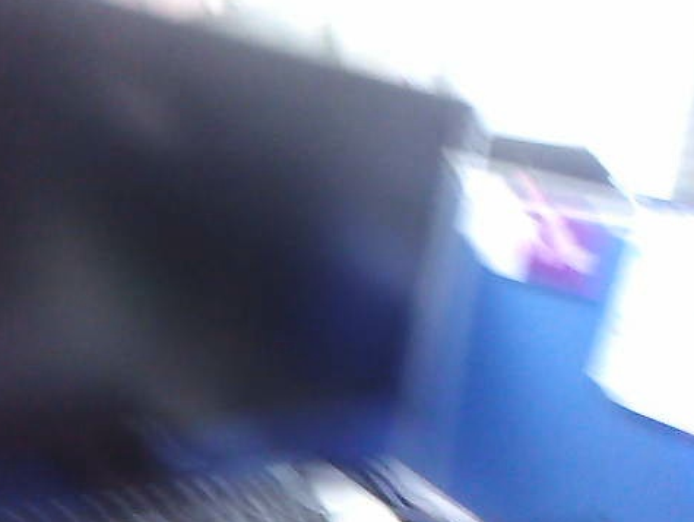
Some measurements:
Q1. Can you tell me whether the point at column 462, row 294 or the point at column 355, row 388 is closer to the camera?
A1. the point at column 355, row 388

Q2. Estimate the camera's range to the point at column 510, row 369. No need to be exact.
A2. approx. 0.85 m

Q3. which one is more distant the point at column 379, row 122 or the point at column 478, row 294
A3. the point at column 478, row 294

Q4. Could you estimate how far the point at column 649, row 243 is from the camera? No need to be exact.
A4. approx. 0.71 m

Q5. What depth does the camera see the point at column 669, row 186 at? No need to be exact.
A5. approx. 0.72 m

